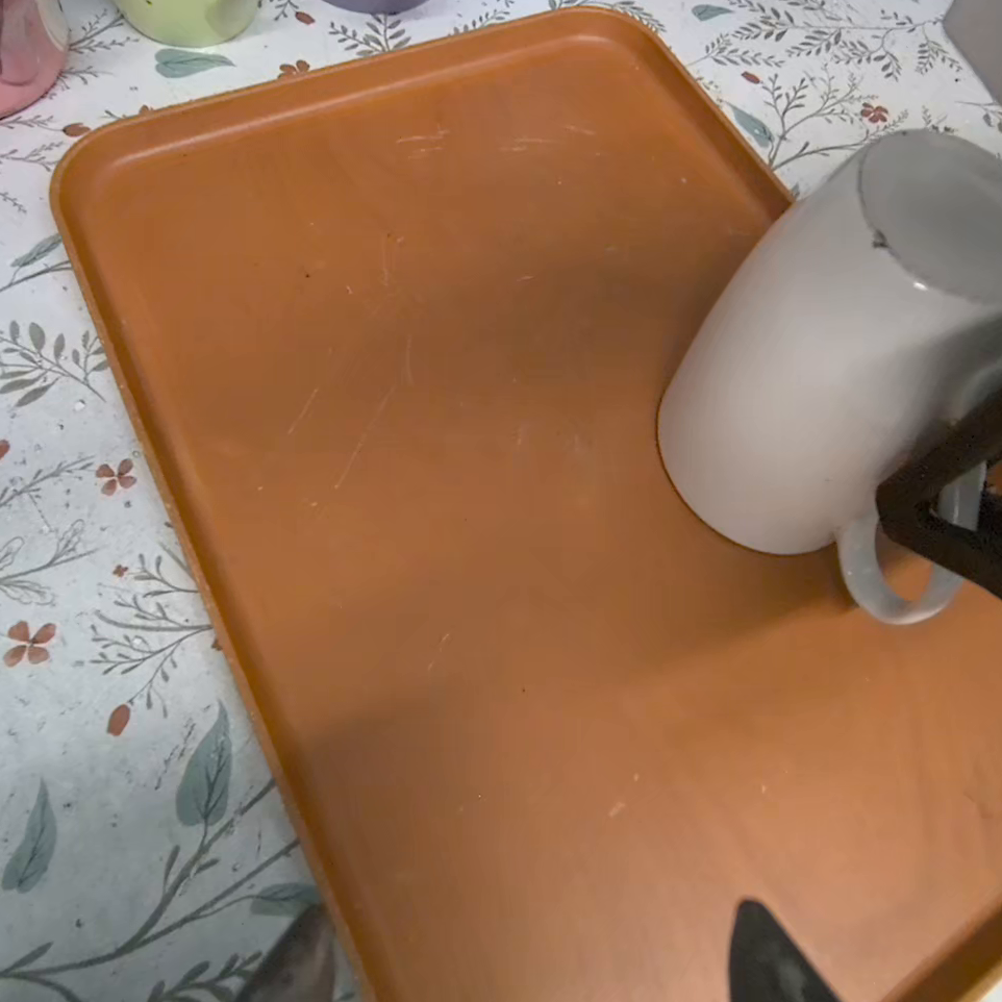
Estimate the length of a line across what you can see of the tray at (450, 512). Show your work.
Actual span ~ 35.8 cm
Edge pixels: (437, 40), (808, 952)
Apparent span = sqrt((808 - 437)**2 + (952 - 40)**2) = 985 px
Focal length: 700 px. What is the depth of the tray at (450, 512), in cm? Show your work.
Distance = focal length * actual span / apparent span = 700 * 35.8 / 985 = 25.4 cm
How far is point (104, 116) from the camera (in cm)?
28.9
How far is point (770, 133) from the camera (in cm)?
33.5
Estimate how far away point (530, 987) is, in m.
0.187
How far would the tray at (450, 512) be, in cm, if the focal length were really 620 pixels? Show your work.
Distance = focal length * actual span / apparent span = 620 * 35.8 / 985 = 22.5 cm
